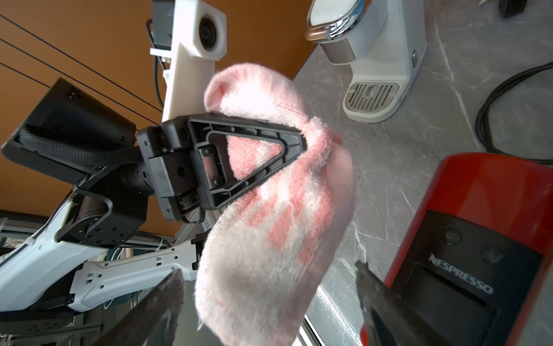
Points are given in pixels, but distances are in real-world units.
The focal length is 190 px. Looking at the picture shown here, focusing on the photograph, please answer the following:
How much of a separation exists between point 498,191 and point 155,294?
0.752 feet

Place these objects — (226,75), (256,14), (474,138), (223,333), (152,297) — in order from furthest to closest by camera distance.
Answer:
(256,14), (474,138), (226,75), (223,333), (152,297)

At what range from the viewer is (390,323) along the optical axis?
0.217 ft

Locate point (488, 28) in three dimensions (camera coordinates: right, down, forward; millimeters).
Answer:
(400, -239, 354)

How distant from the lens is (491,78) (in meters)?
0.324

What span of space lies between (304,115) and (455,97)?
0.394 metres

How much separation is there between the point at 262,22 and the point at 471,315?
2.197 feet

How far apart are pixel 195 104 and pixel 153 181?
0.065 m

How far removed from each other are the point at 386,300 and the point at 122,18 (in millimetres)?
610

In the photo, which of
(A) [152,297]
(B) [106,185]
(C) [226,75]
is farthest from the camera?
(B) [106,185]

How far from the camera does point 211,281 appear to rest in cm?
10.9

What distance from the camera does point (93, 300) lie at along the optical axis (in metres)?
0.324

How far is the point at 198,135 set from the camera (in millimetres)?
138

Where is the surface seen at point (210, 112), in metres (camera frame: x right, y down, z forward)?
(-0.044, -0.039, 0.145)

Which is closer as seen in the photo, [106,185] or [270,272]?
[270,272]

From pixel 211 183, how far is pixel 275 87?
0.078 metres

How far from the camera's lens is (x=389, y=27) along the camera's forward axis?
32.3cm

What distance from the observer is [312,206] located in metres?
0.109

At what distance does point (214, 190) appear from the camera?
143 millimetres

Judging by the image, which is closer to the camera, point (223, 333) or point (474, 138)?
point (223, 333)

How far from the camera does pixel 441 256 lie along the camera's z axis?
5.64 inches

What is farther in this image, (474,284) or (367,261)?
(367,261)

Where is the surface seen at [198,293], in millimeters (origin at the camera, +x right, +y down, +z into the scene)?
(-41, 66, 110)
